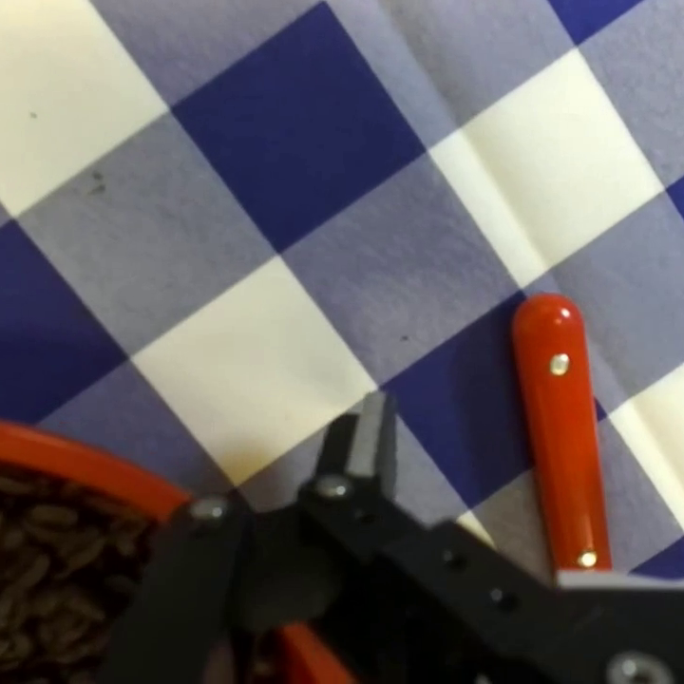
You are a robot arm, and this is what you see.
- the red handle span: 0.070 metres
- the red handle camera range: 0.165 metres
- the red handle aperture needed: 0.016 metres
